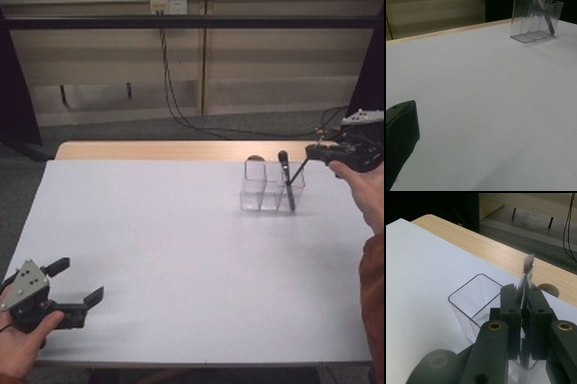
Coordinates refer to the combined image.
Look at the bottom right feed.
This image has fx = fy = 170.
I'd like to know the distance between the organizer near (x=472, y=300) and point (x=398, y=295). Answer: ~20.2 cm.
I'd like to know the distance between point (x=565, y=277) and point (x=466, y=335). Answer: ~25.7 cm.
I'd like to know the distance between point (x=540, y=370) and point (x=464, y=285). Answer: ~16.3 cm.
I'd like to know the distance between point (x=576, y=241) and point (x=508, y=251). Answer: ~137.4 cm.
